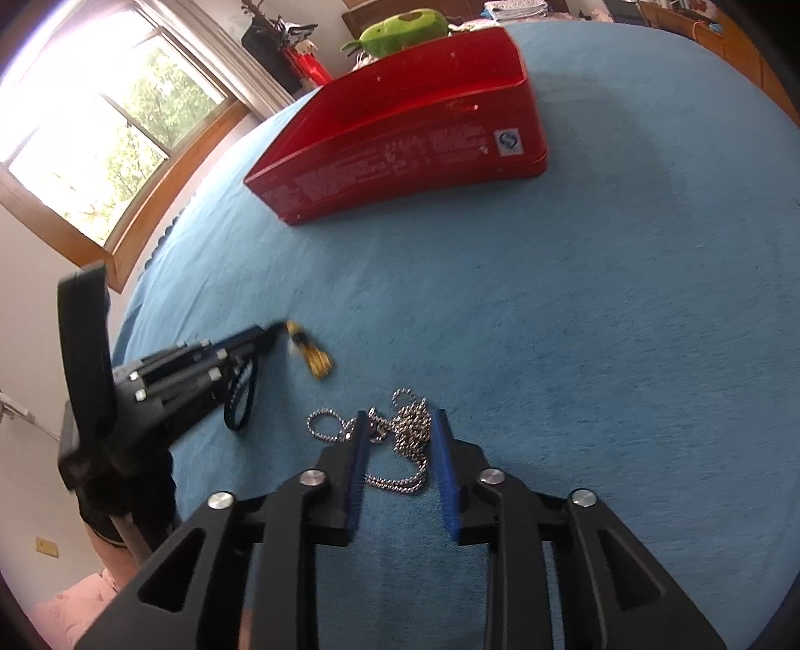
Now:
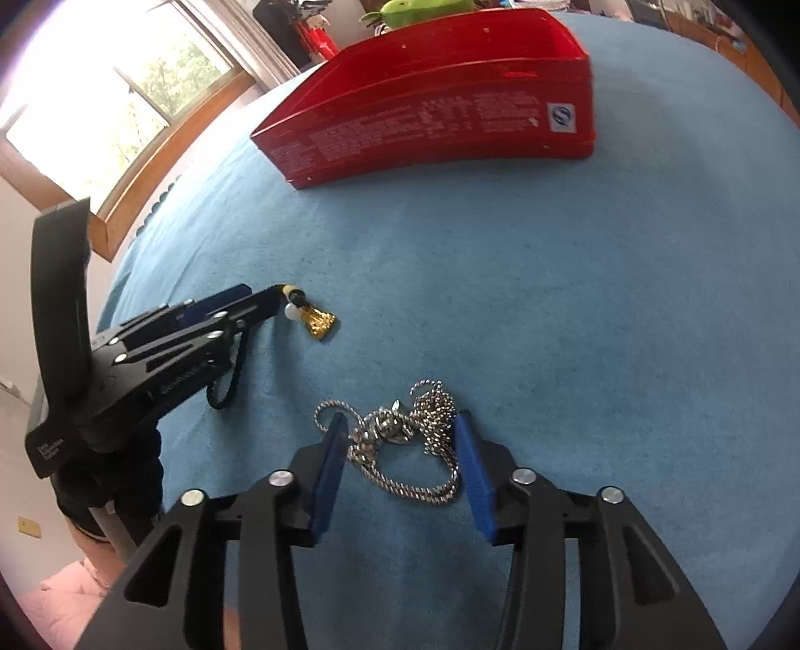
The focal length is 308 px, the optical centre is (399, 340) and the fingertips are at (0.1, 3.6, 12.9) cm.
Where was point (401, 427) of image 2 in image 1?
[376, 429]
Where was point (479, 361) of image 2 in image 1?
[437, 370]
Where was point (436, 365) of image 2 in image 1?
[402, 376]
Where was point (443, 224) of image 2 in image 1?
[409, 253]
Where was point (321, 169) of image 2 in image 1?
[308, 208]
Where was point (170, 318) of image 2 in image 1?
[187, 358]
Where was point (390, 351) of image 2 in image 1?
[367, 367]
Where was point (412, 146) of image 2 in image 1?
[382, 183]
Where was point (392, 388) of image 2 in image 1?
[369, 397]
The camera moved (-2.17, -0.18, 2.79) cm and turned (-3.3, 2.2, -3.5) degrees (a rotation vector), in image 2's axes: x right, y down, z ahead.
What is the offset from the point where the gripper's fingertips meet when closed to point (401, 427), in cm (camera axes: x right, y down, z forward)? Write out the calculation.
In image 1: (376, 429)
Lens distortion: small
With the camera's turn undone = (376, 429) rotated by (3.3, -2.2, 3.5) degrees = (360, 408)
Shift in x = 360 - 401 = -41 px
Pixels from centre = 360 - 399 = -39 px
Depth = (focal length × move right - pixels from centre × move ahead) / shift = (308 × (-2.17) - (-39) × 2.79) / (-41) = (-668.36 - (-108.81)) / (-41) = -559.55 / (-41) = 13.6 cm
Right of the camera = (x - centre x) × depth / focal length = (401 - 399) × 13.6 / 308 = 0.1 cm
Down from the camera = (y - centre y) × depth / focal length = (427 - 340) × 13.6 / 308 = 3.8 cm
From the fingertips = (right, down, depth) - fingertips = (0.1, 3.8, 13.6) - (0.1, 3.6, 12.9) = (0.0, 0.2, 0.7) cm
Between the fingers? maybe
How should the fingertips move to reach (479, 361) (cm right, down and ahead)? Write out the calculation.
In image 1: (437, 370)
Lens distortion: small
With the camera's turn undone = (437, 370) rotated by (3.3, -2.2, 3.5) degrees = (424, 354)
Shift in x = 424 - 479 = -55 px
Pixels from centre = 424 - 399 = 25 px
Depth = (focal length × move right - pixels from centre × move ahead) / shift = (308 × (-2.17) - 25 × 2.79) / (-55) = (-668.36 - 69.75) / (-55) = -738.11 / (-55) = 13.4 cm
Right of the camera = (x - centre x) × depth / focal length = (479 - 399) × 13.4 / 308 = 3.5 cm
Down from the camera = (y - centre y) × depth / focal length = (361 - 340) × 13.4 / 308 = 0.9 cm
From the fingertips = (right, down, depth) - fingertips = (3.5, 0.9, 13.4) - (0.1, 3.6, 12.9) = (3.4, -2.7, 0.5) cm
Between the fingers? no
